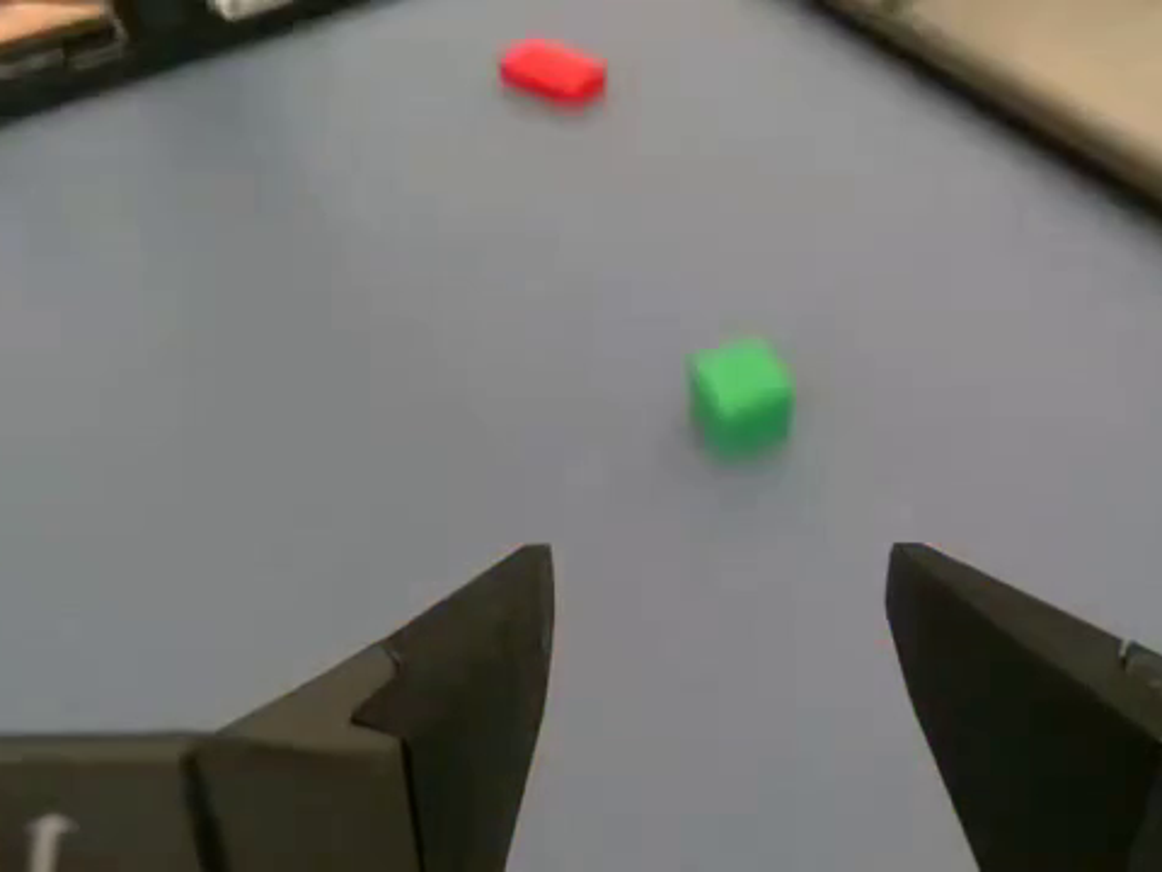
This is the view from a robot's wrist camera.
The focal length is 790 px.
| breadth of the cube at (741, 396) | 4.1 centimeters. |
